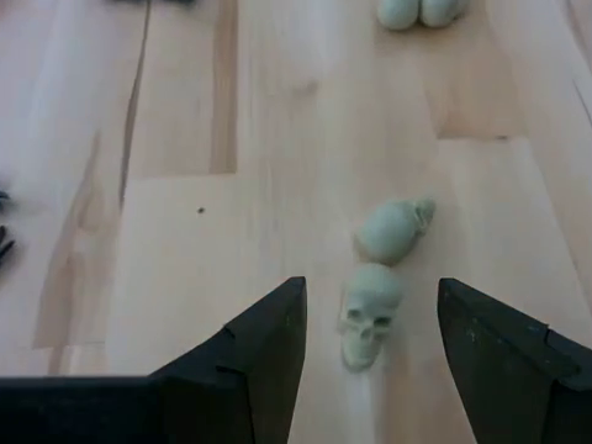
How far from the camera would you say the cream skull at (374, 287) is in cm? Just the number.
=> 13.5
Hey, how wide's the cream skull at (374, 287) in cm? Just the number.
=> 1.7
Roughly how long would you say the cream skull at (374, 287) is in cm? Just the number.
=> 3.6
